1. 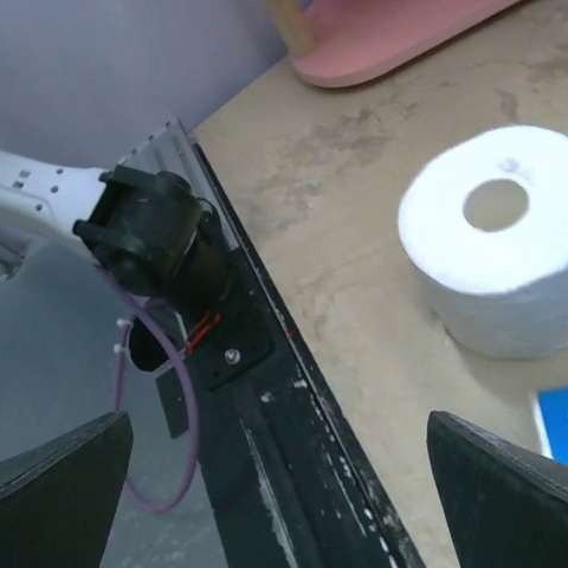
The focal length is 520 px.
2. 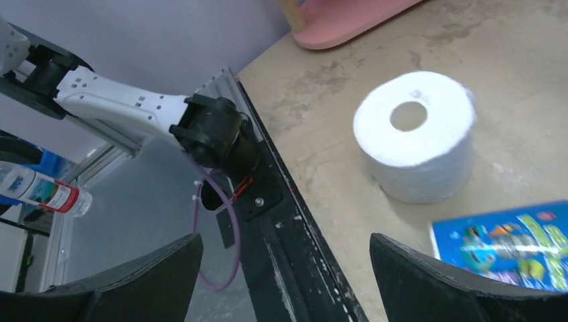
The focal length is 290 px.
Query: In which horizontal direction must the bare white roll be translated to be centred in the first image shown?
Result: Left.
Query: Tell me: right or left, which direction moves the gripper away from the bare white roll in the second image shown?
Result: Left.
